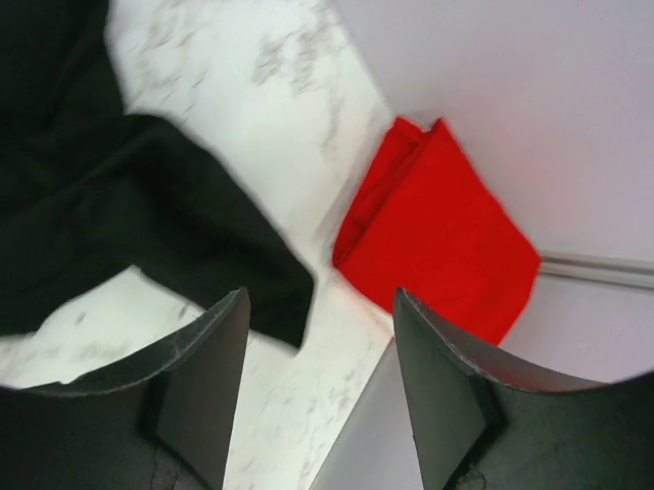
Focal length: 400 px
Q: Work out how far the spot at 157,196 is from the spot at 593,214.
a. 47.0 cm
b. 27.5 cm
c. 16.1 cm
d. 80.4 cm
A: a.
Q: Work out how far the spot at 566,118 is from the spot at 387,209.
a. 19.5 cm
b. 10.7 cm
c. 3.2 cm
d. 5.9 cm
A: a.
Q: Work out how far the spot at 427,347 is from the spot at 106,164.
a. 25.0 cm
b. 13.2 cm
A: a.
